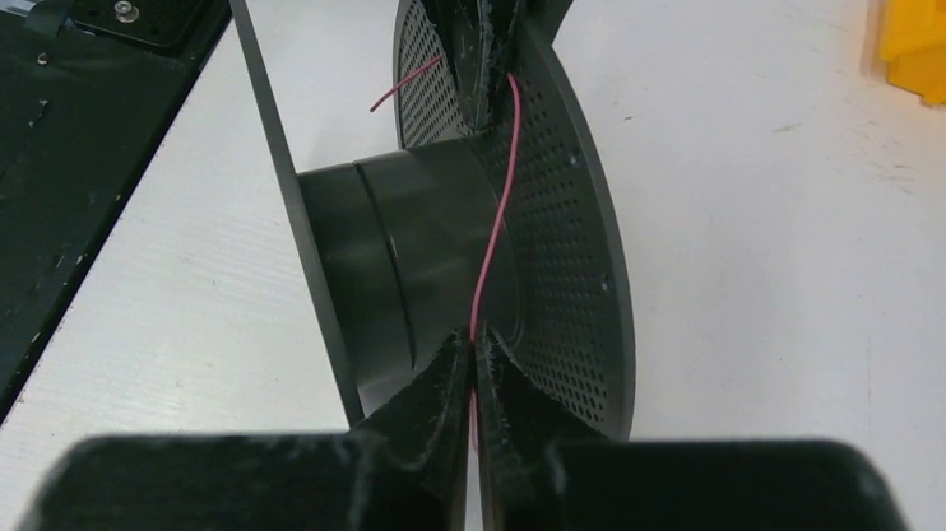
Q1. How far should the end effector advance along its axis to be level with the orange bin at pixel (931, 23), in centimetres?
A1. 29.4

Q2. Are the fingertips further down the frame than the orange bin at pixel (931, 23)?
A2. yes

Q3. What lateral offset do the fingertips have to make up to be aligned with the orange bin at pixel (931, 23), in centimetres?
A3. 31.7 right

